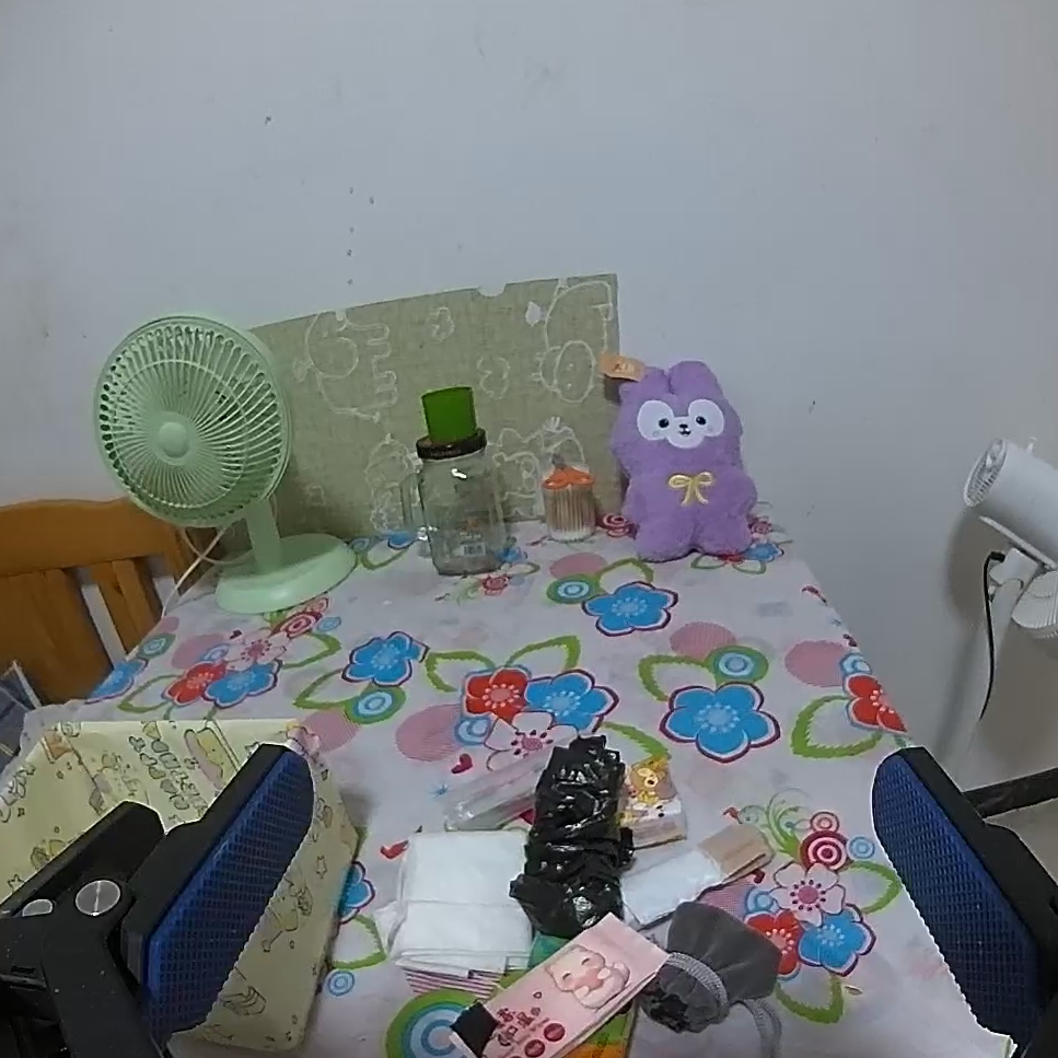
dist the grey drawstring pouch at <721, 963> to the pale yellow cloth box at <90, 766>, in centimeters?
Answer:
Around 39.4 cm.
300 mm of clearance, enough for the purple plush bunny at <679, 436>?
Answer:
yes
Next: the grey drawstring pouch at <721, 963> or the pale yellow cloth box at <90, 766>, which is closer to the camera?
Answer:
The grey drawstring pouch is closer.
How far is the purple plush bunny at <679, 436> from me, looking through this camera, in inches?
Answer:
Depth: 26.9 in.
